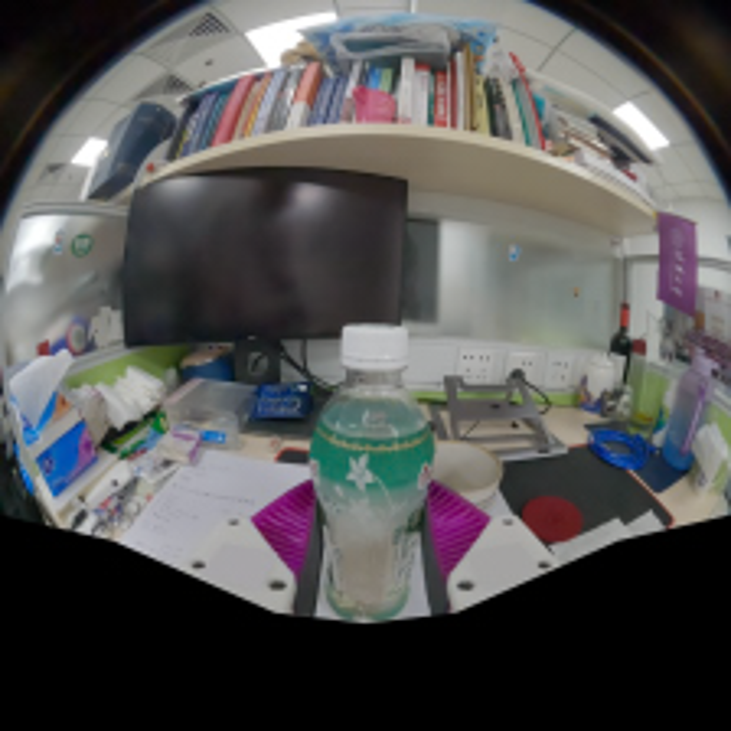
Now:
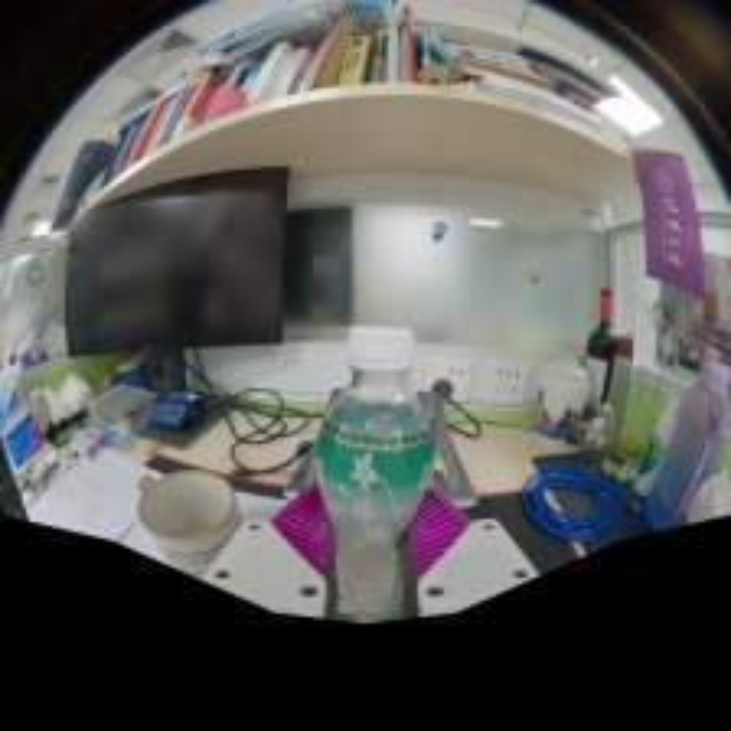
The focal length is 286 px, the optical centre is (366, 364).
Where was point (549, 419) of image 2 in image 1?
[590, 397]
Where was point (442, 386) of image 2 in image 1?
[520, 374]
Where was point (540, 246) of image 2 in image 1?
[579, 267]
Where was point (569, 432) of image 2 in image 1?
[602, 408]
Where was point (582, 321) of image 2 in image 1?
[604, 326]
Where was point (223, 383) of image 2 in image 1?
[322, 373]
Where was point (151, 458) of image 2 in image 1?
[280, 452]
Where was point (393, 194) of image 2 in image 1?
[481, 217]
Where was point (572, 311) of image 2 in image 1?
[599, 318]
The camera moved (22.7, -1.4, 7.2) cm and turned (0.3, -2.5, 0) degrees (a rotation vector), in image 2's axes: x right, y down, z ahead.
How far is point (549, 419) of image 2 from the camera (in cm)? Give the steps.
Match in image 1: (590, 397)
Lens distortion: too large to triangulate
Depth by eye ≈ 40.0 cm
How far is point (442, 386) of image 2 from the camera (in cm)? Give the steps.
Match in image 1: (520, 374)
Lens distortion: too large to triangulate
Depth by eye ≈ 47.6 cm
